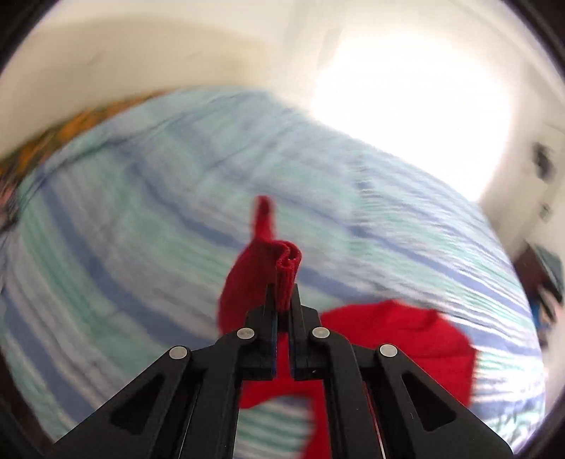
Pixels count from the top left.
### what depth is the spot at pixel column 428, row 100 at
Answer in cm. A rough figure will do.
I'd estimate 106 cm.

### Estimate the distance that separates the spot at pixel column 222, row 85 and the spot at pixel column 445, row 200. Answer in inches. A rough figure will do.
Roughly 53 in in a straight line.

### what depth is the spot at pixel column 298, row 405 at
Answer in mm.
Depth: 231 mm.

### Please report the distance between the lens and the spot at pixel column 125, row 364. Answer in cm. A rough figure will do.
The spot at pixel column 125, row 364 sits about 20 cm away.

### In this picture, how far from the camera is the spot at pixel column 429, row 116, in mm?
Maybe 1135 mm.

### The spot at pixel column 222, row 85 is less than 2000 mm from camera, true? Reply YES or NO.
YES

